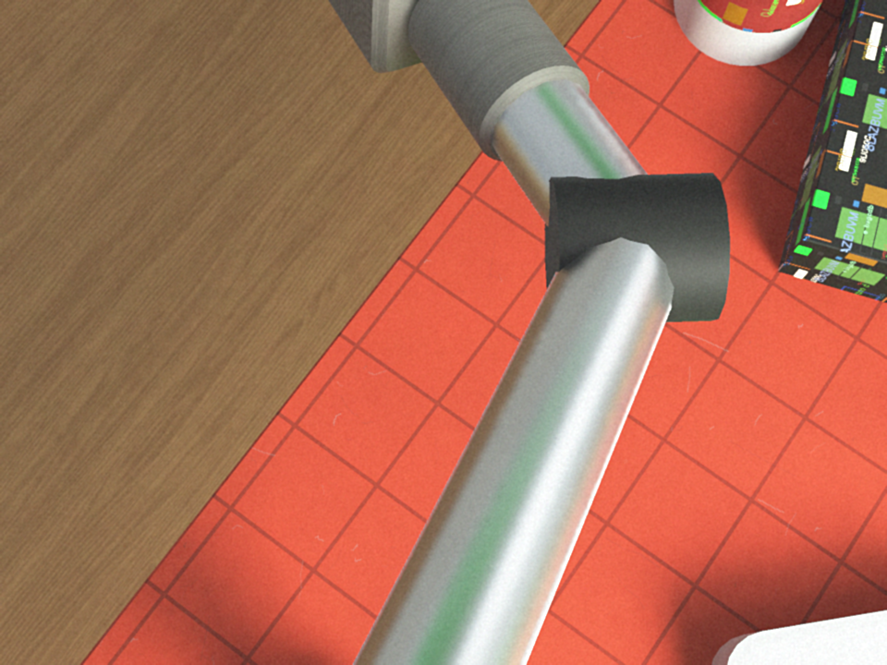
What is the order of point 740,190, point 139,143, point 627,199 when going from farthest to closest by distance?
point 139,143 > point 740,190 > point 627,199

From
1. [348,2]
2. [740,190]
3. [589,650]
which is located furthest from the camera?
[740,190]

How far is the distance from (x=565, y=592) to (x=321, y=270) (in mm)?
923

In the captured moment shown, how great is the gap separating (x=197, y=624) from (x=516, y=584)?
39.5cm

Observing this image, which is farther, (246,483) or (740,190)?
(740,190)

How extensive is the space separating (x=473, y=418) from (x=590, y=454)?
34.8cm

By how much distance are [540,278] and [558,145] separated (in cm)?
29.1

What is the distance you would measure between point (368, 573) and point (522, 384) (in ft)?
1.116

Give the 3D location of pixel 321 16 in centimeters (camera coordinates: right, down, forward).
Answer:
(-16.6, -43.1, 164.8)

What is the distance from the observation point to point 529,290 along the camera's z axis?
0.729 metres

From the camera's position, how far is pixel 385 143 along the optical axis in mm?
1595

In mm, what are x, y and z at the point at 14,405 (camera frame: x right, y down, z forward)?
(-531, 90, 1495)

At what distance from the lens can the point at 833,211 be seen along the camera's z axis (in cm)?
68.4

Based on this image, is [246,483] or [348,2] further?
[246,483]

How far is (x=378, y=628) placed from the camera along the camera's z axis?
0.317 metres

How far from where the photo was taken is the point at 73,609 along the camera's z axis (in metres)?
1.425

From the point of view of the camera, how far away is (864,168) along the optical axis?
2.267 ft

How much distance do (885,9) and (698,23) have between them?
110 millimetres

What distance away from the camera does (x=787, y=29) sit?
734 mm

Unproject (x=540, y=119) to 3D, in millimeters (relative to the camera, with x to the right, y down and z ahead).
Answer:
(36, -79, 450)

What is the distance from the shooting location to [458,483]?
0.348 m

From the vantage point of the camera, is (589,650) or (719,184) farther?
(589,650)

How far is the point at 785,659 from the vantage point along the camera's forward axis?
0.665m
